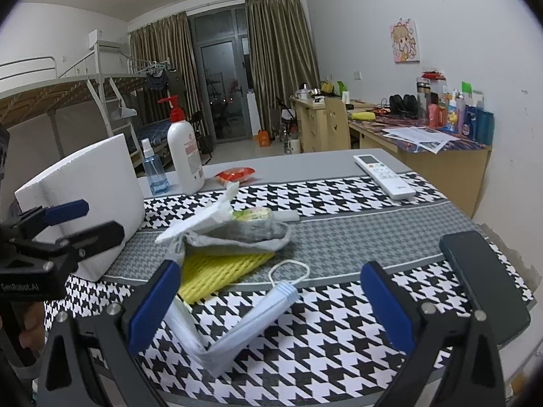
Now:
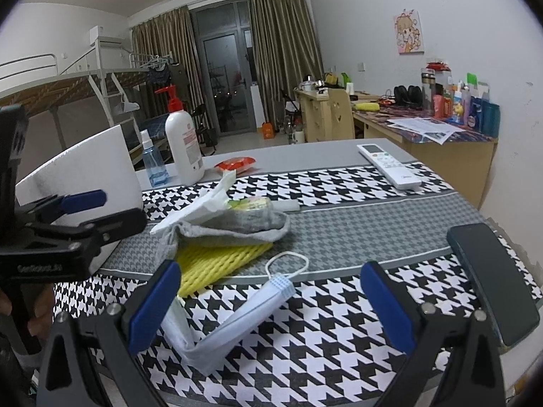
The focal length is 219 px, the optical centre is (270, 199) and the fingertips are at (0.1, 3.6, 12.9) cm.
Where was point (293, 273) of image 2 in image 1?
[295, 280]
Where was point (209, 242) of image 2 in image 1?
[215, 251]
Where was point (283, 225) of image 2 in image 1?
[285, 235]
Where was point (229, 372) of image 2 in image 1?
[238, 373]
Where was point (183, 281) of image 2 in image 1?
[191, 288]
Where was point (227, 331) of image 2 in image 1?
[237, 335]
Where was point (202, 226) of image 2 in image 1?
[208, 236]
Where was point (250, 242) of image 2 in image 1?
[254, 251]
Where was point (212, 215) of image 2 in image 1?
[218, 225]
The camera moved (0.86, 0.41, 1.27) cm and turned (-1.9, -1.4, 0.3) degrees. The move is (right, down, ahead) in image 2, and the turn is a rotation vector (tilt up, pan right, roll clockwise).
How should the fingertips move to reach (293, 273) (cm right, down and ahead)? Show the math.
In image 1: (295, 280)
Lens distortion: small
Without the rotation = (295, 280) rotated by (1.9, 1.4, -0.3) degrees = (301, 272)
Shift in x = 301 - 293 = 8 px, too small to triangulate
Depth by eye: about 20.1 cm
Right of the camera: about 2.2 cm
Down from the camera: about 7.0 cm
From the fingertips = (right, down, depth) - fingertips = (2.2, 7.0, 20.1) - (0.1, 3.6, 12.9) = (2.1, 3.4, 7.2) cm
Is that point where the fingertips would close? no
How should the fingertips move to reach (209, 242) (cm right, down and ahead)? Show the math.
In image 1: (215, 251)
Lens distortion: small
Without the rotation = (215, 251) rotated by (1.9, 1.4, -0.3) degrees = (221, 243)
Shift in x = 221 - 209 = 12 px
Pixels from centre = 221 - 270 = -49 px
Depth = (focal length * move right - pixels from centre * move ahead) / shift = (219 * 0.86 - (-49) * 1.27) / 12 = (188.34 - (-62.23)) / 12 = 250.57 / 12 = 20.9 cm
Right of the camera: about -6.0 cm
Down from the camera: about 4.2 cm
From the fingertips = (right, down, depth) - fingertips = (-6.0, 4.2, 20.9) - (0.1, 3.6, 12.9) = (-6.1, 0.6, 8.0) cm
Is that point where the fingertips would close? no
